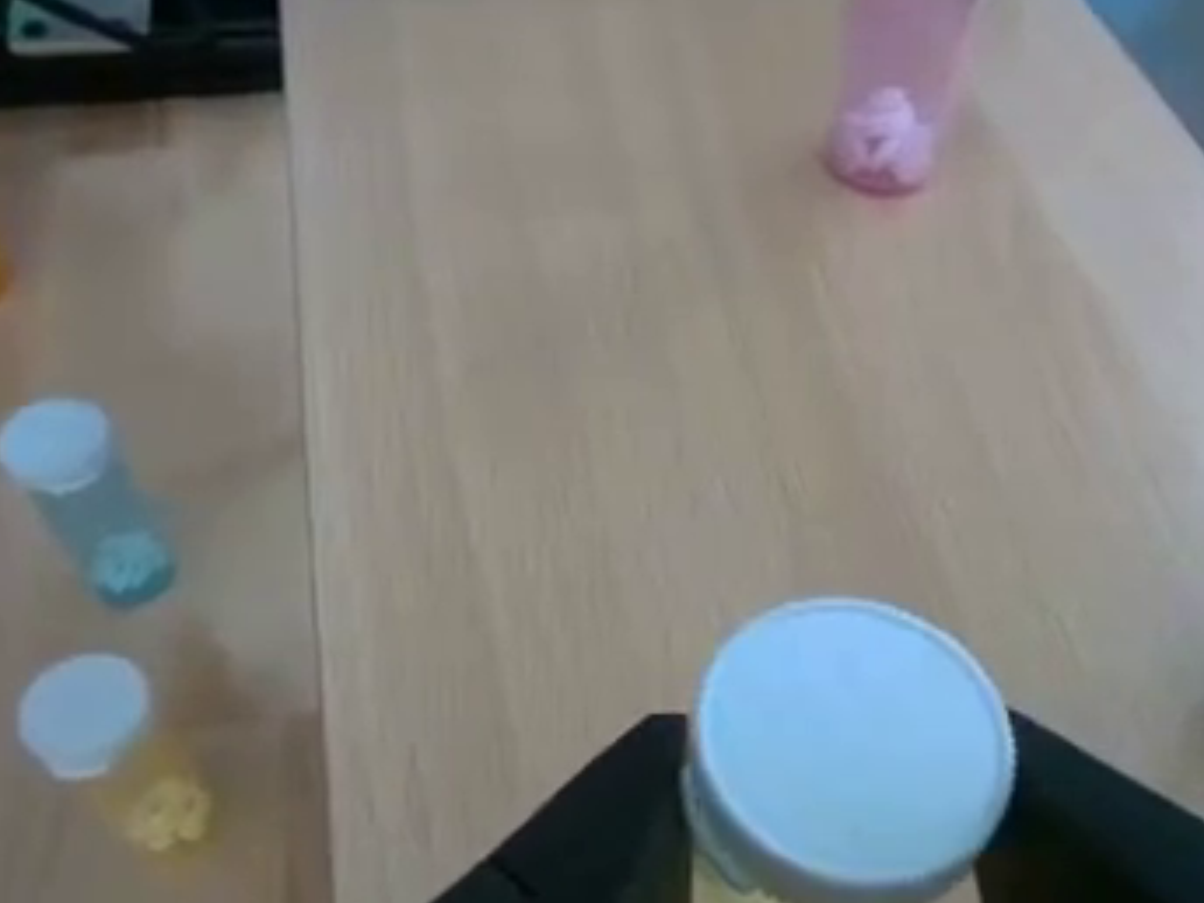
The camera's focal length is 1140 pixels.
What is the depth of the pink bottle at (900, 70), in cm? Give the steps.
Real size ≈ 2.1 cm
Endpoints: (846, 58), (952, 82)
Apparent size = √((952 - 846)² + (82 - 58)²) = 109 px
Depth = focal length · real size / apparent size = 1140 · 2.1 / 109 = 22.0 cm
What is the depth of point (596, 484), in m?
0.18
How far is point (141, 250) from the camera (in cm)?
41.4
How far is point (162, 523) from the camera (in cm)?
34.4
